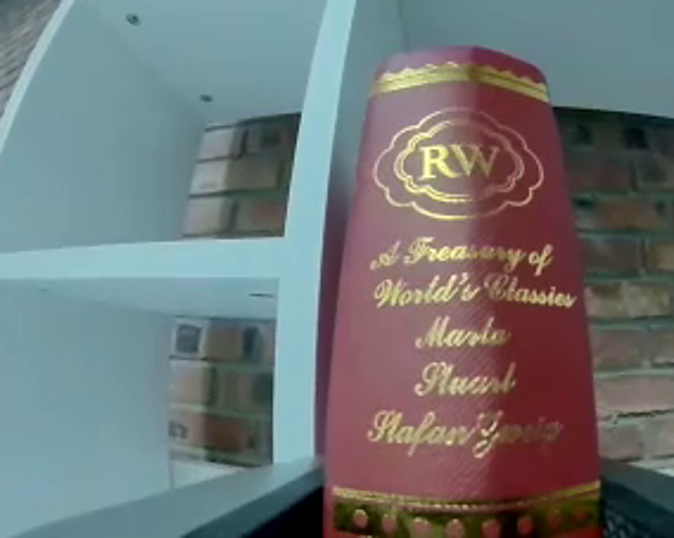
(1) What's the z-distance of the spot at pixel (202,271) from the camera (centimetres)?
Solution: It's about 14.0 cm away.
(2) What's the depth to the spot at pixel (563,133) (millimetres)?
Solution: The spot at pixel (563,133) sits about 406 mm away.
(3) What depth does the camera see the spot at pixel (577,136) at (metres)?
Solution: 0.398 m from the camera.
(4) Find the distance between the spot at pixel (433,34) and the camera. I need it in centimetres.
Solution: Maybe 29.6 cm.
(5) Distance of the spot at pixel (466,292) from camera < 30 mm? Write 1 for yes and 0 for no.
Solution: 0
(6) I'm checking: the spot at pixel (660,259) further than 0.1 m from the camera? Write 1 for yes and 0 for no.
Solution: 1
